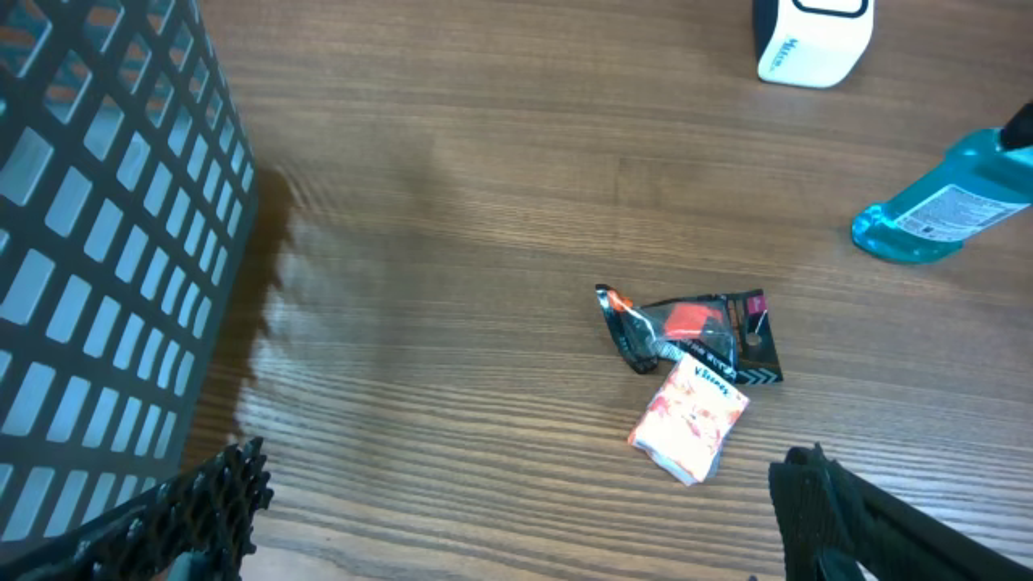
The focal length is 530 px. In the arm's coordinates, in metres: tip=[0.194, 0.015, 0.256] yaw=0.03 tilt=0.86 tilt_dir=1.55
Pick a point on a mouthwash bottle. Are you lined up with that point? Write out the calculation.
Mouthwash bottle: at (912, 228)
Where the gripper would land, going straight down: (486, 505)
Offset right in the image ≈ 0.323 m
Offset up in the image ≈ 0.201 m
Image right, in the arm's axes = (cos(yaw), sin(yaw)) = (cos(0.03), sin(0.03)) = (1.000, 0.030)
Image up, in the arm's axes = (-sin(yaw), cos(yaw)) = (-0.030, 1.000)
Move = offset right · image right + offset up · image up = 0.323 · (1.000, 0.030) + 0.201 · (-0.030, 1.000) = (0.317, 0.211) m
Goal = tip + move = (0.194, 0.015) + (0.317, 0.211) = (0.511, 0.226) m
Length of the move = √(0.317² + 0.211²) = 0.381 m
Lined up (within 0.02 m)? 0.381 ≥ 0.02, so no
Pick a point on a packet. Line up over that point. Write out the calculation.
Packet: at (712, 328)
Where the gripper would land, going straight down: (486, 505)
Offset right in the image ≈ 0.161 m
Offset up in the image ≈ 0.121 m
Image right, in the arm's axes = (cos(yaw), sin(yaw)) = (cos(0.03), sin(0.03)) = (1.000, 0.030)
Image up, in the arm's axes = (-sin(yaw), cos(yaw)) = (-0.030, 1.000)
Move = offset right · image right + offset up · image up = 0.161 · (1.000, 0.030) + 0.121 · (-0.030, 1.000) = (0.157, 0.126) m
Goal = tip + move = (0.194, 0.015) + (0.157, 0.126) = (0.351, 0.141) m
Length of the move = √(0.157² + 0.126²) = 0.201 m
Lined up already (within 0.02 m)? 0.201 ≥ 0.02, so no
